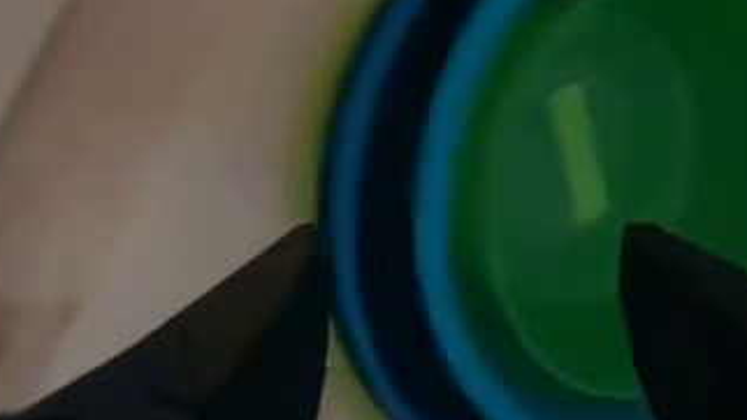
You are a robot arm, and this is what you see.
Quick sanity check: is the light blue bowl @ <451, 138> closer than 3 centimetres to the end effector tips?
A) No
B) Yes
A)

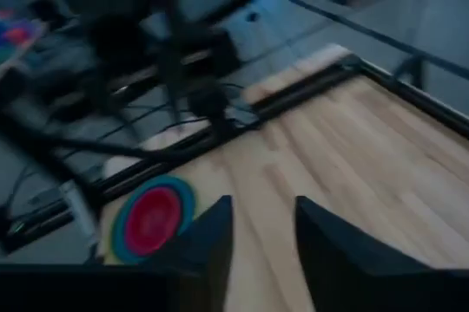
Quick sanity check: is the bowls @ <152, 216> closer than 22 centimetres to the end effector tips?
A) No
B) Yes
A)

